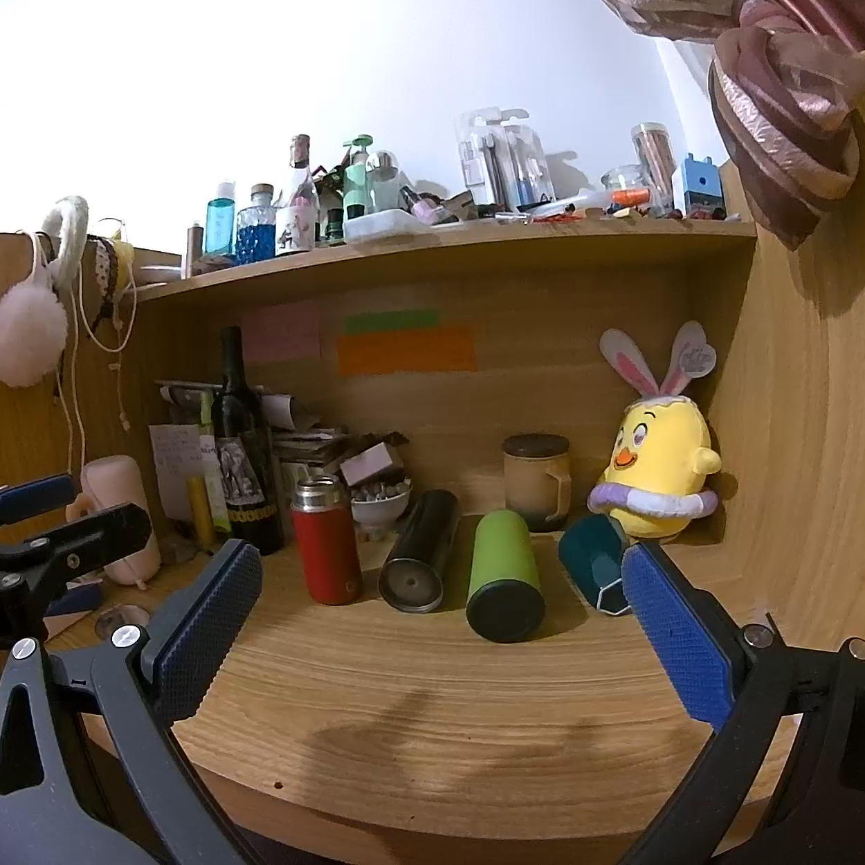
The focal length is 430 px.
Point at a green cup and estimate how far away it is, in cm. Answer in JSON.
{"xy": [504, 592], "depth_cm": 32.7}
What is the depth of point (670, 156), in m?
0.433
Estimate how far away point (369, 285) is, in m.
0.584
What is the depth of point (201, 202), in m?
0.639
